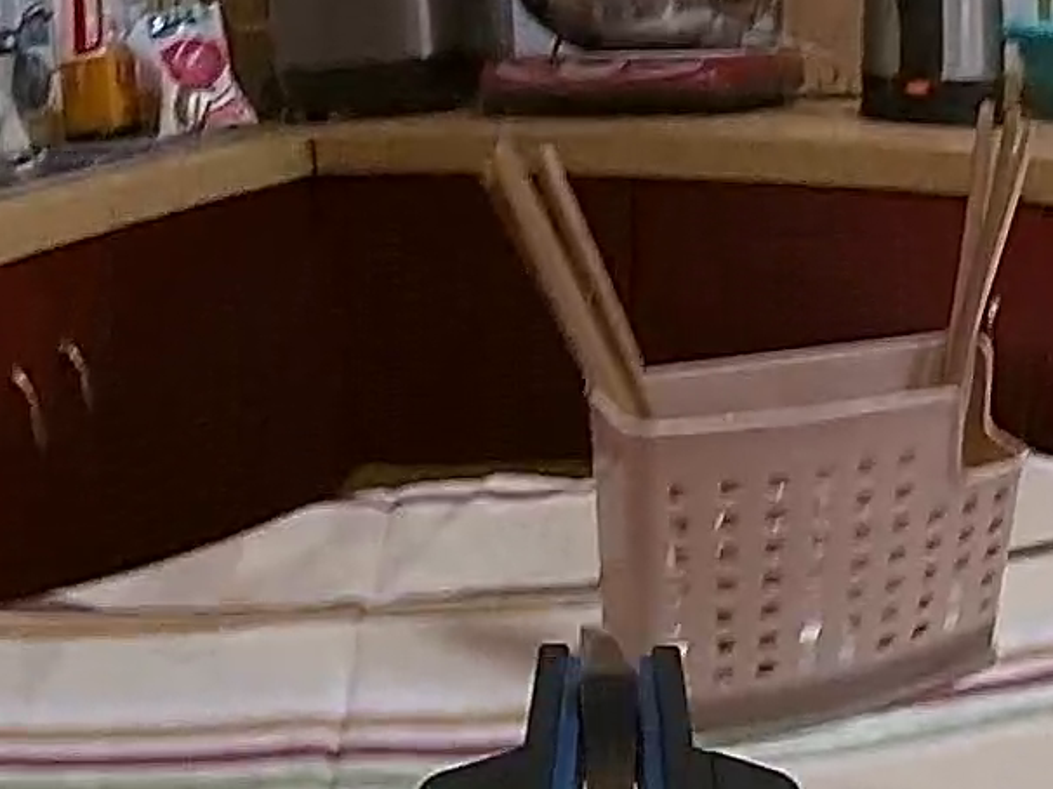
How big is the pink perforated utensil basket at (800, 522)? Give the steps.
Real size: about 15.6 cm
Edges: (792, 352), (835, 711)
Apparent size = sqrt((835 - 792)^2 + (711 - 352)^2) = 362 px
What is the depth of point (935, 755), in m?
0.42
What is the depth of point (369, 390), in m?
1.15
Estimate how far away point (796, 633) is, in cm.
43.0
